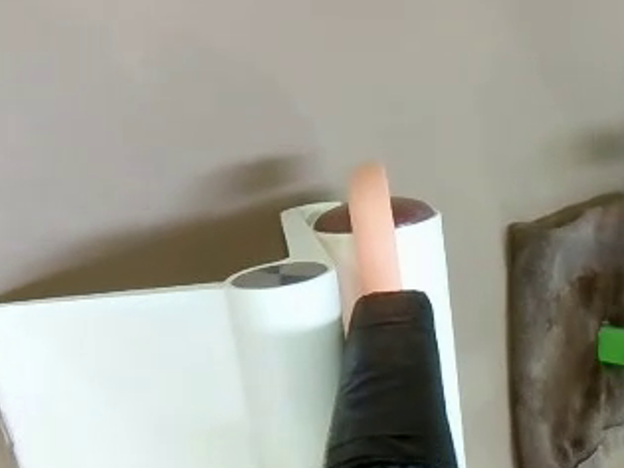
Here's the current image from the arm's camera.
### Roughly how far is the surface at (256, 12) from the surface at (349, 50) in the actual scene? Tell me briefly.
Measured point to point, the surface at (256, 12) and the surface at (349, 50) are 4.6 cm apart.

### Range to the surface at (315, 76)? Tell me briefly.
The surface at (315, 76) appears at a camera distance of 27.3 cm.

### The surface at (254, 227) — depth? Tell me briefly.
The surface at (254, 227) sits 25.9 cm from the camera.

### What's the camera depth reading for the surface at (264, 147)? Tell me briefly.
In camera coordinates, the surface at (264, 147) has a depth of 26.1 cm.

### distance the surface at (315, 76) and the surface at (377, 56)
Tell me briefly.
As the crow flies, the surface at (315, 76) to the surface at (377, 56) is 3.4 cm.

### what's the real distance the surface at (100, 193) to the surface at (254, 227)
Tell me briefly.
Going straight from the surface at (100, 193) to the surface at (254, 227) covers 6.0 cm.

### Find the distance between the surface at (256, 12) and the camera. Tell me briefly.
From where the picture was taken, the surface at (256, 12) is about 25.6 cm away.

